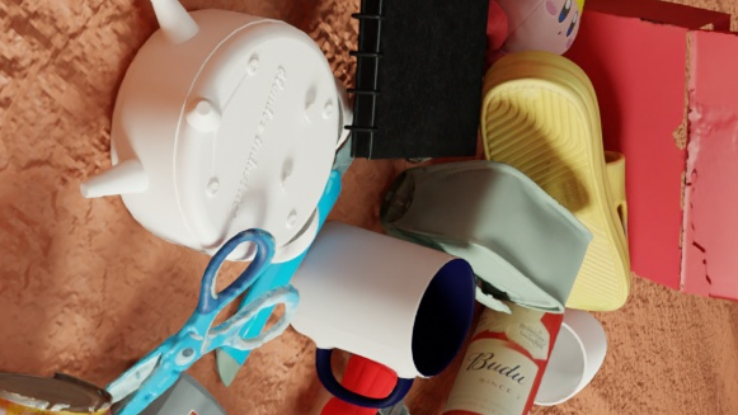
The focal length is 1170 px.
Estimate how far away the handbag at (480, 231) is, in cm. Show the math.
Edge pixels: (394, 178), (564, 310)
Real size ≈ 15.0 cm
Size in pixels = sqrt((564 - 394)^2 + (310 - 178)^2) = 215 px
Depth = focal length * real size / size in pixels = 1170 * 15.0 / 215 = 81.6 cm
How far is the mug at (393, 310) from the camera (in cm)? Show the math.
Edge pixels: (296, 271), (467, 334)
Real size ≈ 11.8 cm
Size in pixels = sqrt((467 - 296)^2 + (334 - 271)^2) = 182 px
Depth = focal length * real size / size in pixels = 1170 * 11.8 / 182 = 75.9 cm
